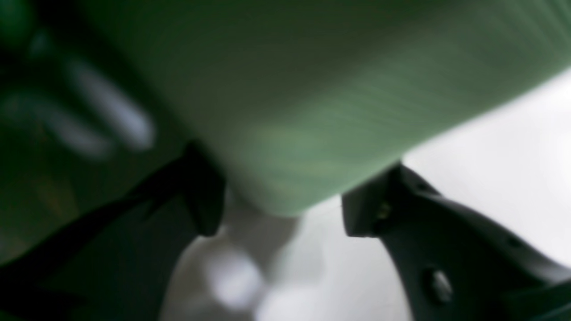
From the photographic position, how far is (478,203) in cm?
16.4

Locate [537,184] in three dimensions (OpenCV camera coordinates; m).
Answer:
(0.194, 0.017, 0.188)

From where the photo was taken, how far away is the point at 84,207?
0.114 meters

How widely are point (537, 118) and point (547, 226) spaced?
0.089 meters

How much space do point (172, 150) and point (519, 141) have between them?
0.819 ft

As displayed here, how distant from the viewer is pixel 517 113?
194 mm

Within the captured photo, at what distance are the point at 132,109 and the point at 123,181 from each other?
0.037 meters

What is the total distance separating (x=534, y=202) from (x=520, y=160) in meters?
0.033

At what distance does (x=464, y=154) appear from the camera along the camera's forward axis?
16.8 centimetres

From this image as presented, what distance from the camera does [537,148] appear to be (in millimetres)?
195

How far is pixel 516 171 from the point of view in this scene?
0.182 metres

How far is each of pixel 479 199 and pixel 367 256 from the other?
9.7cm

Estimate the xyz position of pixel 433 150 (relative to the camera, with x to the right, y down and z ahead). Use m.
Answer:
(0.097, -0.008, 0.163)

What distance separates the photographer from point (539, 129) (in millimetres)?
200

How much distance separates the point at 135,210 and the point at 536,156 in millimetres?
273

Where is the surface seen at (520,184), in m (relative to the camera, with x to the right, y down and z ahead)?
(0.174, 0.016, 0.181)

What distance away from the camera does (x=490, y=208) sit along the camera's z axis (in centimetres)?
16.7

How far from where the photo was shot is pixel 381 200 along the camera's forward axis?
83mm
